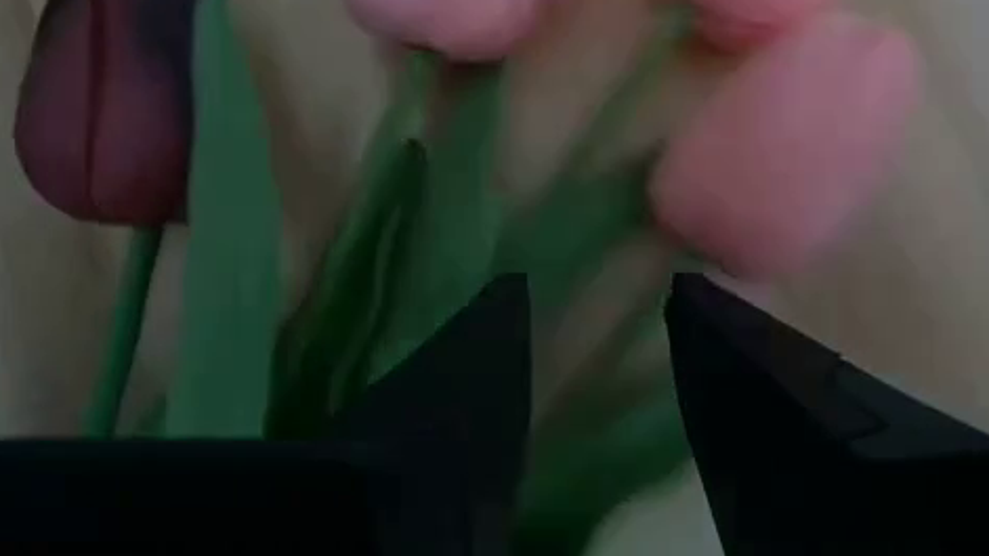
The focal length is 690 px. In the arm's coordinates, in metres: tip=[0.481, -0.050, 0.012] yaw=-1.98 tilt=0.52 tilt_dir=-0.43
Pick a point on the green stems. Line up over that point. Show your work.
Green stems: pixel (578, 231)
Going straight down, the gripper lands at: (598, 298)
Error right in the picture ≈ -0.004 m
Error up in the picture ≈ 0.012 m
Picture right, in the arm's axes = (cos(yaw), sin(yaw)) = (cos(-1.98), sin(-1.98)) = (-0.398, -0.917)
Picture up, in the arm's axes = (-sin(yaw), cos(yaw)) = (0.917, -0.398)
Move = error right × picture right + error up × picture up = -0.004 × (-0.398, -0.917) + 0.012 × (0.917, -0.398) = (0.013, -0.001) m
New position = tip + move = (0.481, -0.050) + (0.013, -0.001) = (0.494, -0.051) m
Length of the move = √(0.013² + (-0.001)²) = 0.013 m
Lined up to begin with (within 0.02 m)? 0.013 < 0.02, so yes
